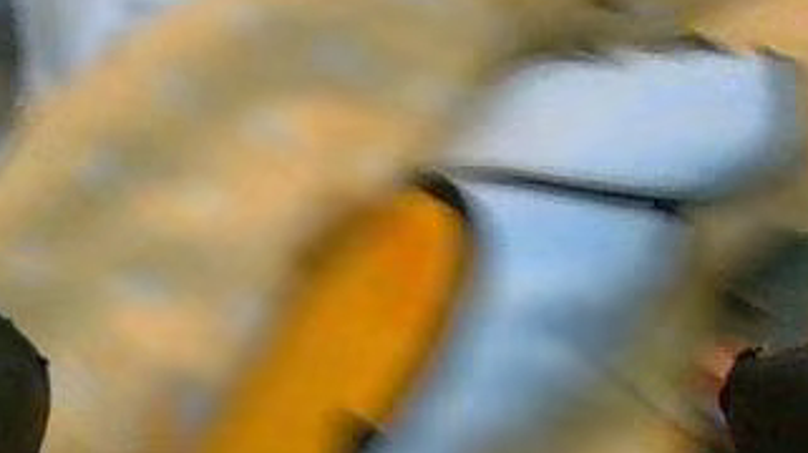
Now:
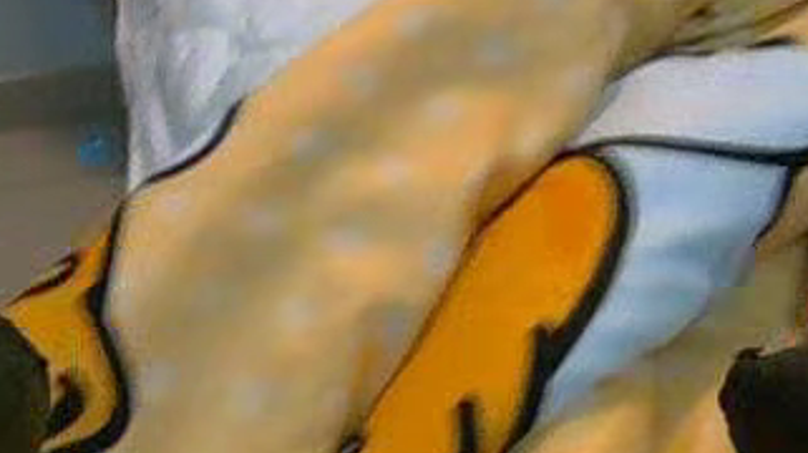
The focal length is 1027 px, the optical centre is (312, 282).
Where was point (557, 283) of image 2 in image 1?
[383, 356]
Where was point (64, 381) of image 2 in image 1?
out of view
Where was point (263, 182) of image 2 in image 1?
[39, 216]
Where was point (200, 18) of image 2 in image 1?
out of view
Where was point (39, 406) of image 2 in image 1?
on the gripper
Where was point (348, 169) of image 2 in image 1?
[148, 200]
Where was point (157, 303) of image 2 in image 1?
out of view
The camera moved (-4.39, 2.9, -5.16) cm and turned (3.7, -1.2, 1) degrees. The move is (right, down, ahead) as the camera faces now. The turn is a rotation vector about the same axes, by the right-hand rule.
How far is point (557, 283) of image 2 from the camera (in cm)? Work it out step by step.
Same point in image 1: (383, 356)
Lens distortion: small
Corrected for the turn = (383, 356) rotated by (-3.7, 1.2, -1) degrees = (407, 422)
Shift in x = 407 − 557 = -150 px
Pixels from centre = 407 − 312 = 95 px
Depth = (focal length × move right − pixels from centre × move ahead) ÷ shift = (1027 × (-4.39) − 95 × (-5.16)) ÷ (-150) = (-4508.53 − (-490.2)) ÷ (-150) = -4018.33 ÷ (-150) = 26.8 cm
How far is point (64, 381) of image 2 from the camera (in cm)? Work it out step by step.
Same point in image 1: out of view, so can't triangulate
Depth by eye ≈ 26.4 cm
